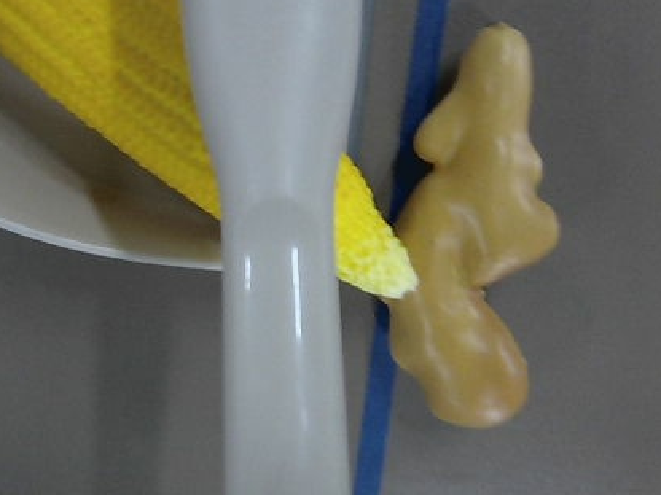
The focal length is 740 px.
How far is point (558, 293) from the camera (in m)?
0.27
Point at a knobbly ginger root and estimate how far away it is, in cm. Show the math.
Pixel: (473, 225)
Endpoints: (440, 418), (515, 31)
Size in the image = √((515 - 440)² + (418 - 31)²) = 394 px
Actual size ≈ 13.1 cm
Distance = focal length · actual size / size in the image = 740 · 13.1 / 394 = 24.6 cm
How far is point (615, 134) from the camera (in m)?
0.26
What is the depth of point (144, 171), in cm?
26.6
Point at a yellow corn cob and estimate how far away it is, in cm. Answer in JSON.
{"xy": [64, 2], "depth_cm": 21.4}
